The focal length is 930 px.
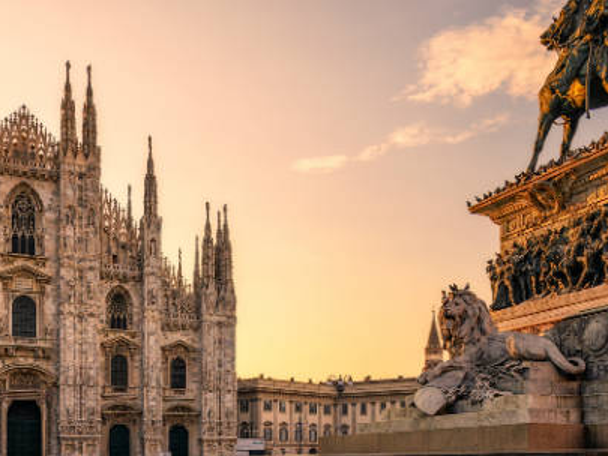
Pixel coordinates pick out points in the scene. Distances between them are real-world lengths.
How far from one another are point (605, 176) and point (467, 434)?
14.1 ft

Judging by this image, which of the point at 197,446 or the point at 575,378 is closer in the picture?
the point at 575,378

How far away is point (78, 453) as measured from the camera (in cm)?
5340

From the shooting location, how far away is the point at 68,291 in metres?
54.8

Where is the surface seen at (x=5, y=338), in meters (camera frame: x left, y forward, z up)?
(17.02, 53.18, -6.32)

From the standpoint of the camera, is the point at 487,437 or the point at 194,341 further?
the point at 194,341

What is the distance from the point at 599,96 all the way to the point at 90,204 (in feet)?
150

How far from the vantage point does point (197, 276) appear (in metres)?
59.9

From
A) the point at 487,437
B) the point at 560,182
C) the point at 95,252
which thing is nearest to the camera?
the point at 487,437

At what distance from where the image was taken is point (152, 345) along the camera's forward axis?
56.9m

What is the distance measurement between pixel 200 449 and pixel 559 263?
47.8 meters

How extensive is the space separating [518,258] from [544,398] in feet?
12.6

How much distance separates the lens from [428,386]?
12.6 meters

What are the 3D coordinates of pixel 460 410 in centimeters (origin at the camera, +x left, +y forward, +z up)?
(-202, 1182, -236)

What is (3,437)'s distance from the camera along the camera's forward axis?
172ft

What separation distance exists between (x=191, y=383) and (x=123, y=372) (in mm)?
4436

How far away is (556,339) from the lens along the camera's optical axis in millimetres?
12442

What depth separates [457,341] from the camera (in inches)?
496

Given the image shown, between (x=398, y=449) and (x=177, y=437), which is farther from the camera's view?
(x=177, y=437)

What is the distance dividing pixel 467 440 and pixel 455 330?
190 centimetres

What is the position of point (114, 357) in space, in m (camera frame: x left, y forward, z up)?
(11.59, 56.94, -7.99)

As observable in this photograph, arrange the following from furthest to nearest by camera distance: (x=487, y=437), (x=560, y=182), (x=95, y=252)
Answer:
(x=95, y=252) → (x=560, y=182) → (x=487, y=437)

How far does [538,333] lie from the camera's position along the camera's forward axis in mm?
12956
